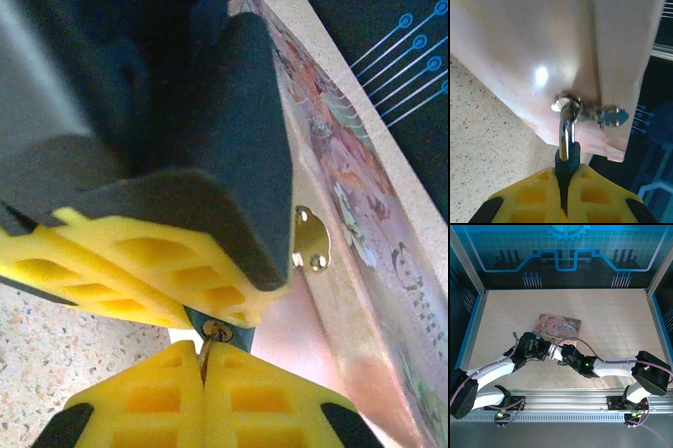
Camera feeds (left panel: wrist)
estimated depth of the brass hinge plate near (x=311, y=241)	5 inches
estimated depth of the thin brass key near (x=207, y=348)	3 inches
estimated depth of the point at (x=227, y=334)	4 inches
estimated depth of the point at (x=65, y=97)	1 inch
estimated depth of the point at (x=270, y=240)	2 inches
